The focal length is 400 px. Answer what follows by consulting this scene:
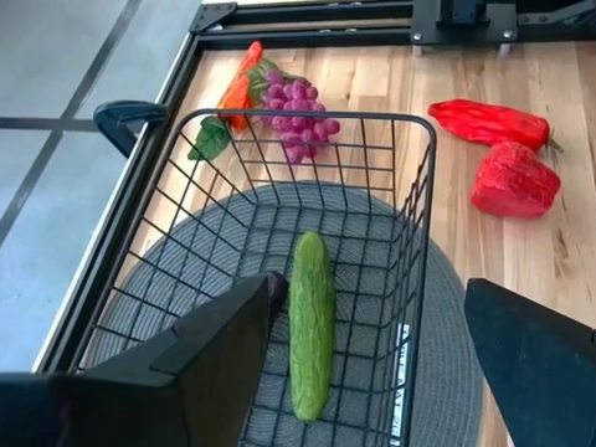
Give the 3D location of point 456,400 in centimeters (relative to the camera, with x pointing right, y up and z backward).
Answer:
(12.8, -14.4, -31.2)

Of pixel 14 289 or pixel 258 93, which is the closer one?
pixel 258 93

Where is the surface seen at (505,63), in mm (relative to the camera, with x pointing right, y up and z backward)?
(248, 191, -456)

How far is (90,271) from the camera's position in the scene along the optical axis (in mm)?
450

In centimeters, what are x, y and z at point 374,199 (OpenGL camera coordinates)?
(8.0, 2.5, -41.5)

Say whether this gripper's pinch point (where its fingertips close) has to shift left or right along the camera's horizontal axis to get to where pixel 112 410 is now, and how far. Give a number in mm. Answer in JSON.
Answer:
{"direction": "left", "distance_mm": 42}

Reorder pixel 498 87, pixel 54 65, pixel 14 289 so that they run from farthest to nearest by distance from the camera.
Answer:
pixel 54 65 > pixel 14 289 > pixel 498 87

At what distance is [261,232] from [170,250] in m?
0.10

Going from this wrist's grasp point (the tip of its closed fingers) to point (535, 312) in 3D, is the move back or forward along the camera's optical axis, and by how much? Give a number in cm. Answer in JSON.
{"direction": "back", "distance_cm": 3.0}

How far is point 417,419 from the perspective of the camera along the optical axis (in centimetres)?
31.4

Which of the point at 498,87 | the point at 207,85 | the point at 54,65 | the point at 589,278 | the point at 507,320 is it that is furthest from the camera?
the point at 54,65

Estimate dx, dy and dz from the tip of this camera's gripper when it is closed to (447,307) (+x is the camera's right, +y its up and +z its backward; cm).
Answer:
(11.2, -5.5, -23.9)

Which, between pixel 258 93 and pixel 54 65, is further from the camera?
pixel 54 65

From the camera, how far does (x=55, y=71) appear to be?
216.9 cm

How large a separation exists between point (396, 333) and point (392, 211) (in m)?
0.12

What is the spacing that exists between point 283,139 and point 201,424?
15.33 inches

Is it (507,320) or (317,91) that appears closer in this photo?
(507,320)

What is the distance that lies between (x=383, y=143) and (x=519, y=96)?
165 mm

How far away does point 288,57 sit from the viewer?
551 millimetres

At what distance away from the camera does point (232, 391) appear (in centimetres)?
8.0

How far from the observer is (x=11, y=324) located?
58.89 inches

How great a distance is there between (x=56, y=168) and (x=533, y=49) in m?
1.89

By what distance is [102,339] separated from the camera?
41.7cm

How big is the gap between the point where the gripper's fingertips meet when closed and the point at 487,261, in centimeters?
29.4

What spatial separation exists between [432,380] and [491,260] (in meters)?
0.12

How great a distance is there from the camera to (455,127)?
41.5cm

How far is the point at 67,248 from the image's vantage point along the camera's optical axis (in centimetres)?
159.0
